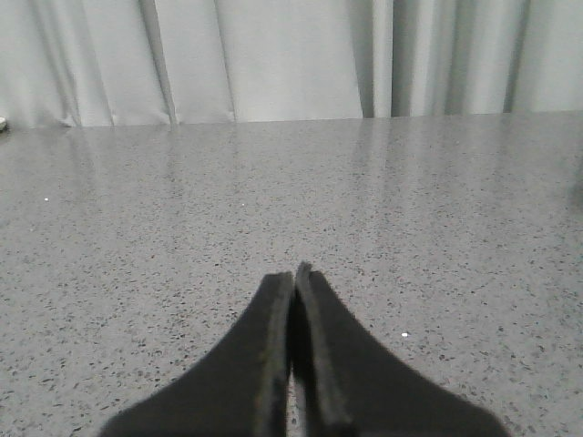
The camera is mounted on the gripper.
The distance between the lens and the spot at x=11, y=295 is 276 millimeters.
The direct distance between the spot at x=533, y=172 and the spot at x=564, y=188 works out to 45 millimeters.
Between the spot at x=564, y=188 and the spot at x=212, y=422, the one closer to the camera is the spot at x=212, y=422.
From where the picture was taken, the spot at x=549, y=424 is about 180 millimeters away.
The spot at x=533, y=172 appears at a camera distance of 441 millimeters.
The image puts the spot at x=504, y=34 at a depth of 642 millimeters.
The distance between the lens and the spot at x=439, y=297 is 260 millimeters.
